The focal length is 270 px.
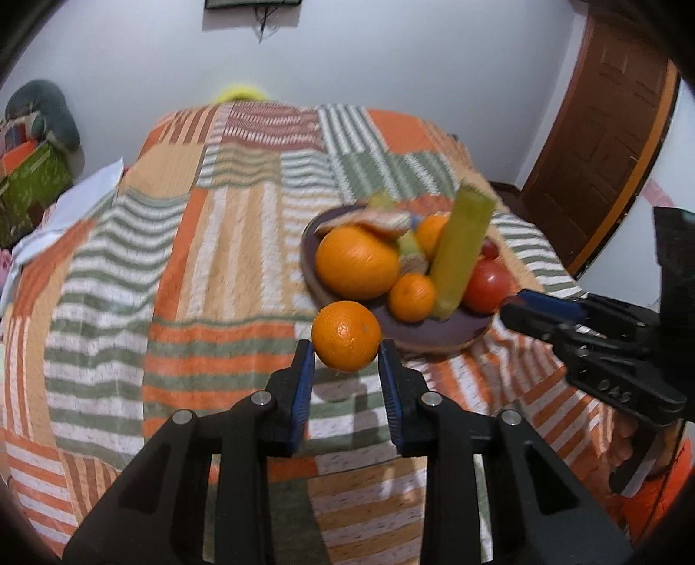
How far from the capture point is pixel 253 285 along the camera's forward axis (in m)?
0.203

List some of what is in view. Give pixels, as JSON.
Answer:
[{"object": "brown door", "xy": [608, 144]}]

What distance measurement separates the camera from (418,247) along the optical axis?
228 mm

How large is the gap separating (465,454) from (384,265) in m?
0.148

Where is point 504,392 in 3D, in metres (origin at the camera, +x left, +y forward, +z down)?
(-0.133, 0.186, 0.096)

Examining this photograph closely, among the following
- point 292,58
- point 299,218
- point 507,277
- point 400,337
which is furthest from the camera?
point 292,58

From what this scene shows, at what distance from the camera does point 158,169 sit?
274 mm

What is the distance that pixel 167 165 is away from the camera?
11.17 inches

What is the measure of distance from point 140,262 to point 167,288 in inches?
2.28

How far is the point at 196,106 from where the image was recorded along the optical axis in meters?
0.869

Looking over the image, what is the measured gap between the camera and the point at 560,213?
1520 millimetres

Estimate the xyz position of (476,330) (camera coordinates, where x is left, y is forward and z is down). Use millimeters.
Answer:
(-108, 205, 43)

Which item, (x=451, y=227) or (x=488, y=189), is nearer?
(x=451, y=227)

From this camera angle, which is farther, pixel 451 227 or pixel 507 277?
pixel 507 277

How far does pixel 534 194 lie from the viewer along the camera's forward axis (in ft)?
5.628

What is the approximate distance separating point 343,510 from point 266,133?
0.495 metres

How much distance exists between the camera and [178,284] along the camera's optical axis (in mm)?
185

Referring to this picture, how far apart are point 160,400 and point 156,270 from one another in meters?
0.114
